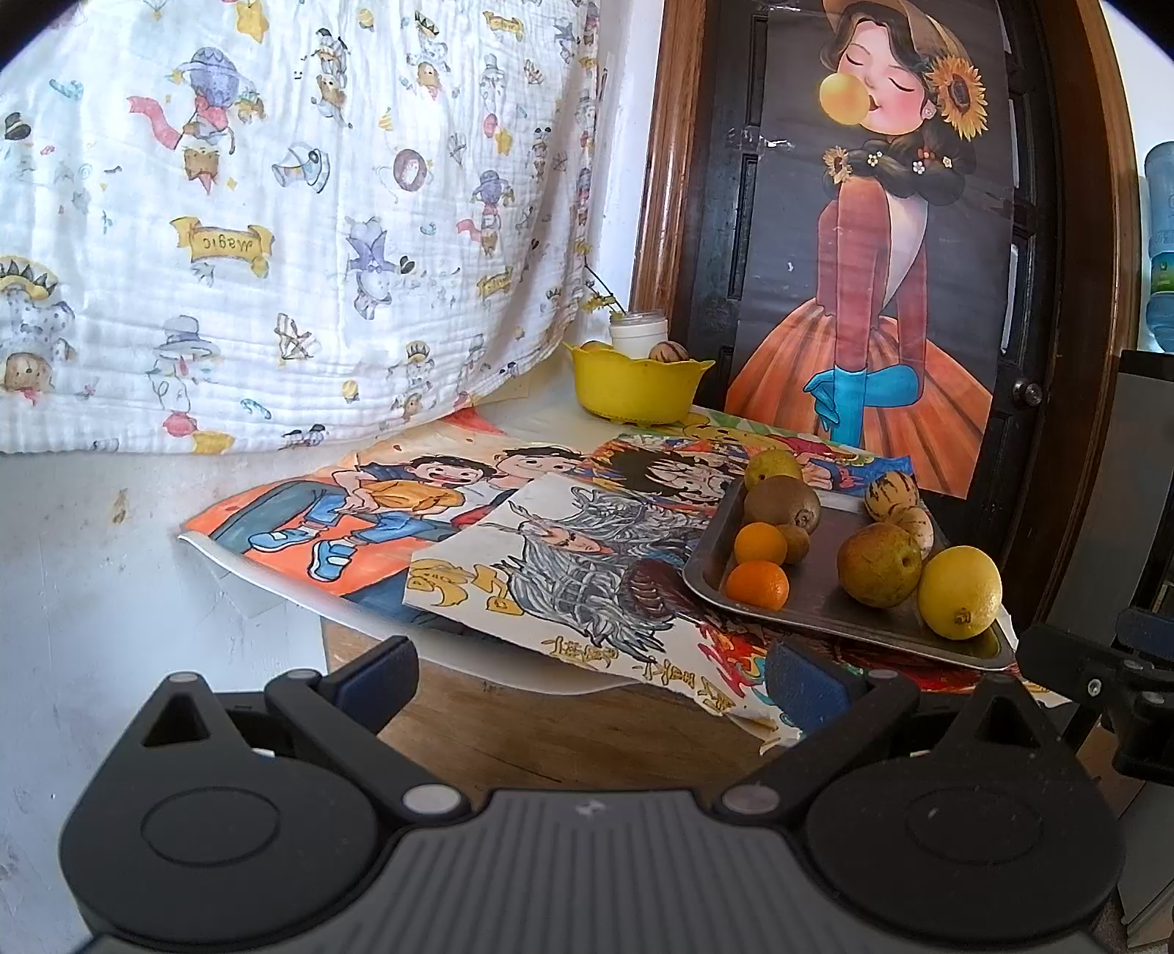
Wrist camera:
Should the photographer's focus distance for the girl poster be set farther or nearer compared with that for the lemon?
Farther.
Dragging the brownish pear to the left in the image: away from the centre or toward the centre?
Toward the centre.
Would a robot be mistaken if it reported that the girl poster appears right of the white jar in the camera image?
No.
With y measured downward from the top of the image, whose center has the higher y number, the lemon or the girl poster?
The lemon.
With equal real widths, which would appear narrower in the image: the white jar or the brownish pear?
The white jar.
If this photo were converted to a disparity image with closer points shown lighter, which would be darker, the lemon or the white jar?
The white jar.
